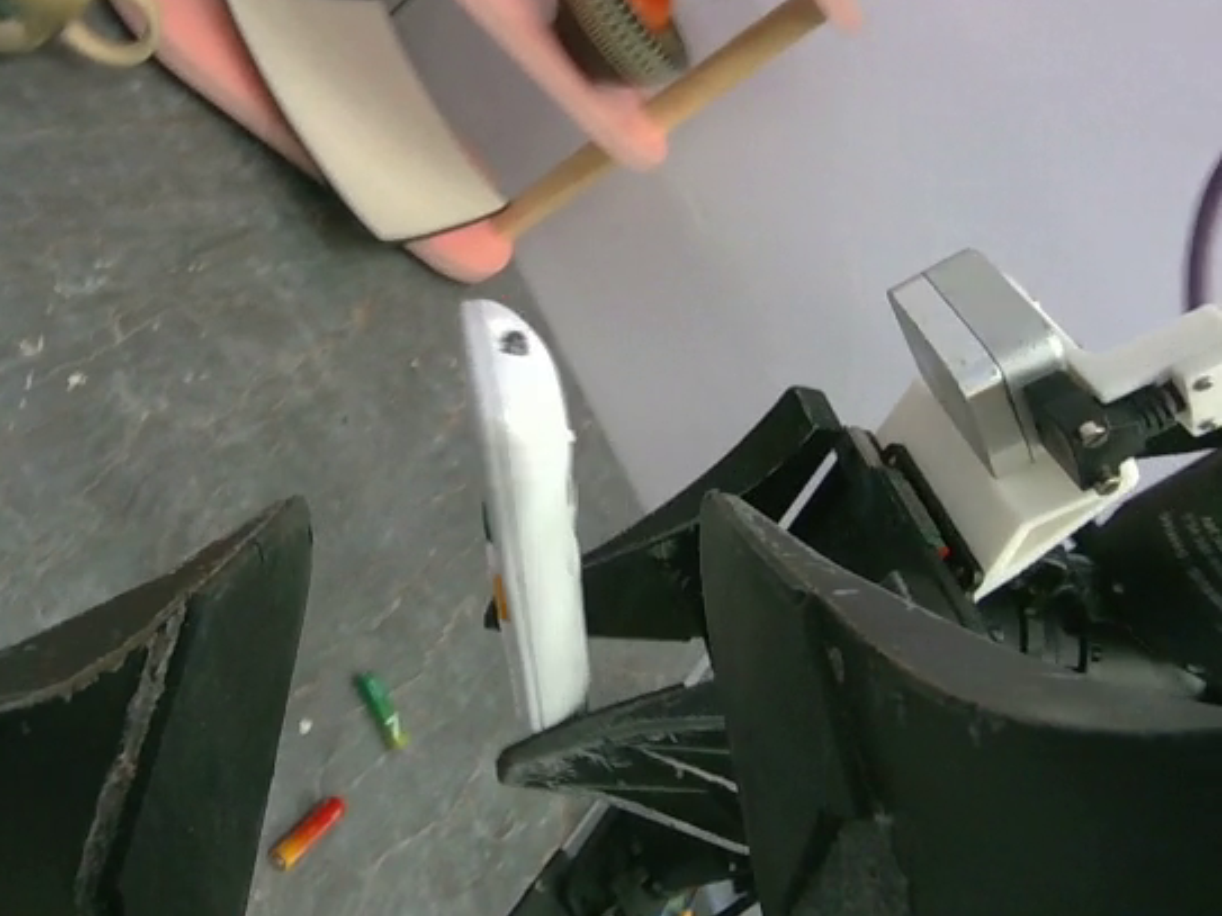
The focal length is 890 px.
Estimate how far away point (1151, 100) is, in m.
0.65
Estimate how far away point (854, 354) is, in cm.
77.0
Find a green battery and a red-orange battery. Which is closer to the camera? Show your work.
Green battery: pixel (374, 694), depth ≈ 47.2 cm
Red-orange battery: pixel (318, 820), depth ≈ 40.8 cm
Depths: 40.8 < 47.2
Closer to the camera: red-orange battery
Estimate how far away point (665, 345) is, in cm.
84.2
